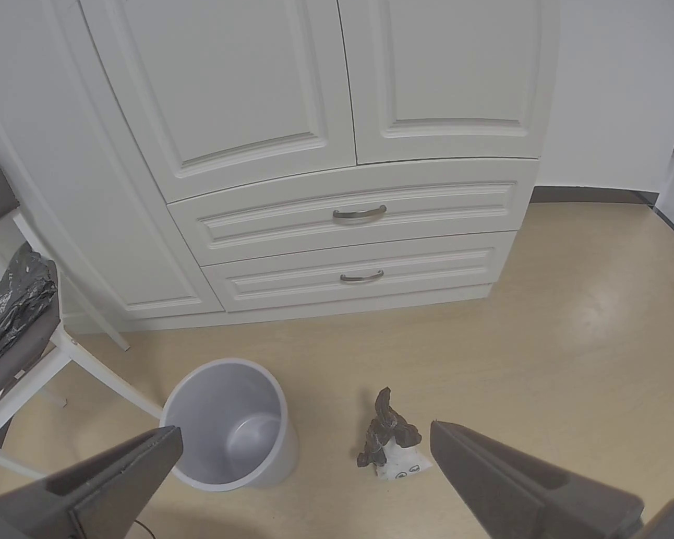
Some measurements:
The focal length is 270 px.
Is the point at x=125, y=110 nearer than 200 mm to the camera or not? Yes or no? no
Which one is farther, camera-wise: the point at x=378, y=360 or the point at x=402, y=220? My answer is the point at x=378, y=360.
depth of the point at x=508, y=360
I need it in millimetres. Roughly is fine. Around 642 mm.
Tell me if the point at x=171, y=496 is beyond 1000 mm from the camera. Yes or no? no
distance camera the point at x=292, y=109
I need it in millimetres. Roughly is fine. It's about 416 mm away.
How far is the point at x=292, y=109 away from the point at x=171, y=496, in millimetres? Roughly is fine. About 852 mm, straight-line.
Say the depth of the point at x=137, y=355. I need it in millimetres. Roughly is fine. Depth: 732 mm.
